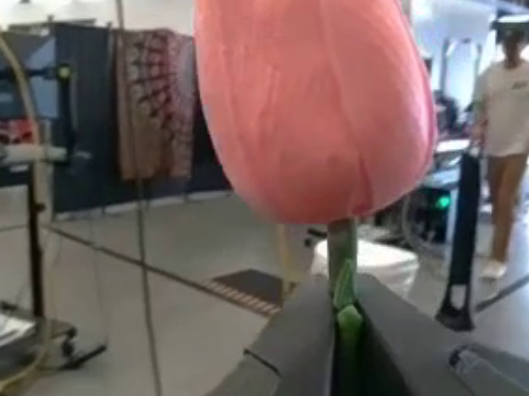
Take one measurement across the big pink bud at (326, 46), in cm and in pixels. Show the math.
Actual span ≈ 2.9 cm
Opposite edges: (201, 81), (407, 24)
Span in the image = √((407 − 201)² + (81 − 24)²) = 214 px
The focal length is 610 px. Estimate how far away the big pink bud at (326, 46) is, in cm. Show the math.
Distance = focal length × actual span ÷ span in the image = 610 × 2.9 ÷ 214 = 8.3 cm
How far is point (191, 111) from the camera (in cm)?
601.4
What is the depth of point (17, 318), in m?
2.805
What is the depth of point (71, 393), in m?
2.562
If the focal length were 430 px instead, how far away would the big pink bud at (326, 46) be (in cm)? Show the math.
Distance = focal length × actual span ÷ span in the image = 430 × 2.9 ÷ 214 = 5.8 cm
